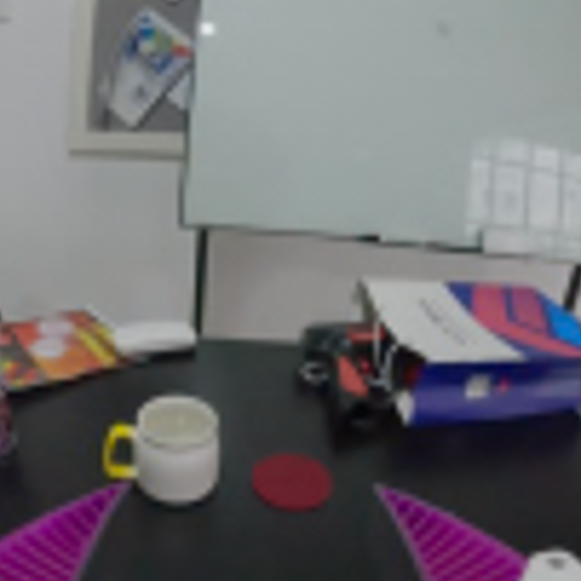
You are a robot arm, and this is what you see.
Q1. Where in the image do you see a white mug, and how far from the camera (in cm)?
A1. [181, 445], 44.7 centimeters

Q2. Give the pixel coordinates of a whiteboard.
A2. [417, 54]

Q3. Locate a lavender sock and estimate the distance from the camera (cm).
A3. Lavender sock not found

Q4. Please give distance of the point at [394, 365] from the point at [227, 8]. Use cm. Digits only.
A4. 77.7

